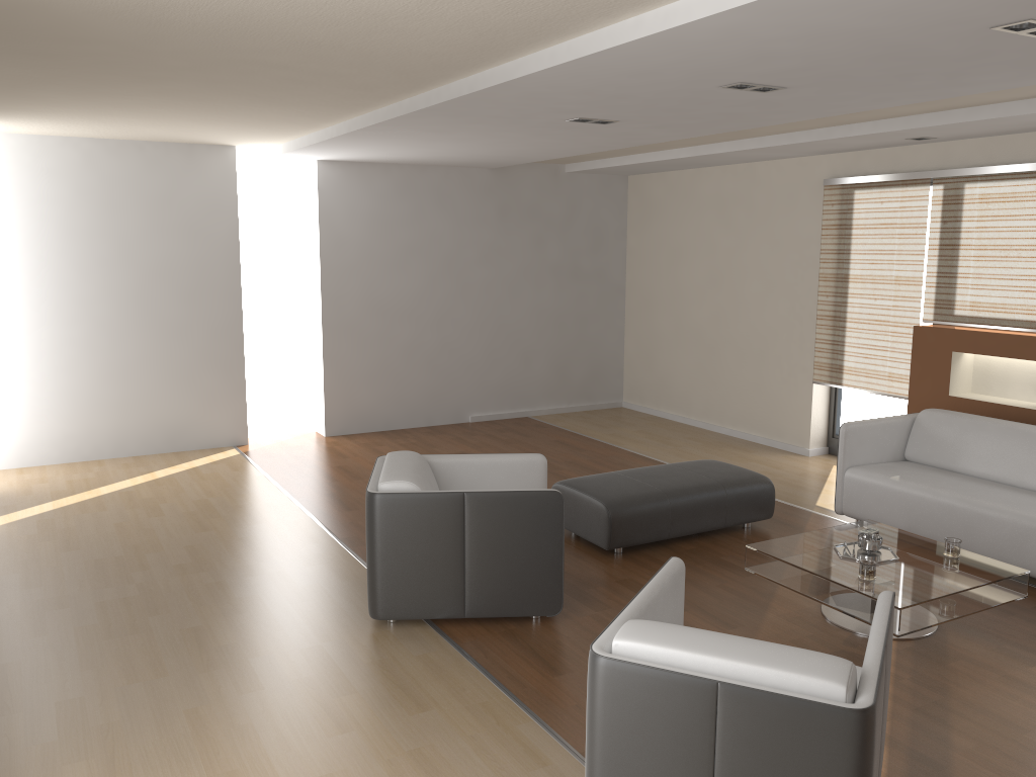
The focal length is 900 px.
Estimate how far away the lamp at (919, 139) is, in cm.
617.9
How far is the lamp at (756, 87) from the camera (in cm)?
422.0
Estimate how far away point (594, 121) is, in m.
5.340
